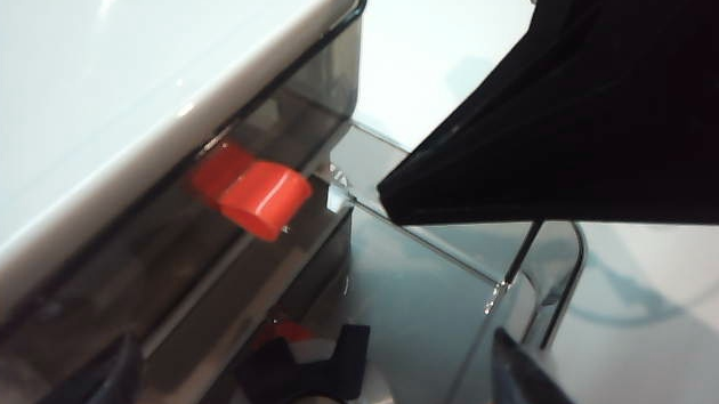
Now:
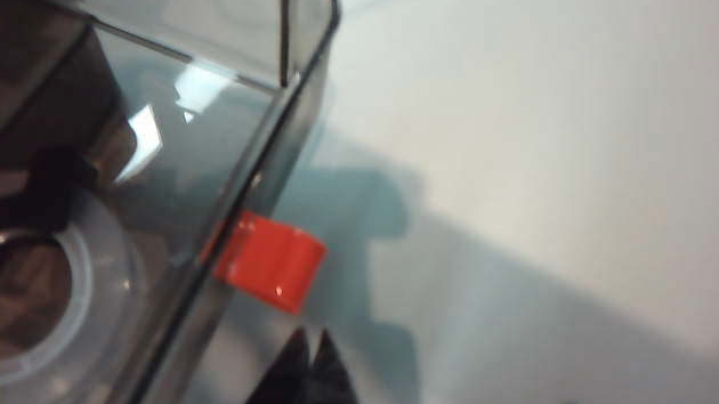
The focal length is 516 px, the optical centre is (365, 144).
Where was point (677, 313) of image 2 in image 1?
out of view
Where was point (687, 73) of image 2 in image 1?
out of view
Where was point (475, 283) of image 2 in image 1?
out of view
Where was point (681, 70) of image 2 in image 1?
out of view
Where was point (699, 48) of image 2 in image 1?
out of view
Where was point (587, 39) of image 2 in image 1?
out of view
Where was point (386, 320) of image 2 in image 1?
out of view
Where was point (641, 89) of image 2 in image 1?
out of view
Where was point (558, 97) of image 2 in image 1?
out of view
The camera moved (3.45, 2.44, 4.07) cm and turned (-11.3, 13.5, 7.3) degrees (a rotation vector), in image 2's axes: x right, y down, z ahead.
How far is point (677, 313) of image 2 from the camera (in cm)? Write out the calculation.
In image 1: out of view, so can't triangulate
Estimated depth ≈ 20.3 cm
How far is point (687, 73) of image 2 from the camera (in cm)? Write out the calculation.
In image 1: out of view, so can't triangulate
Estimated depth ≈ 27.2 cm
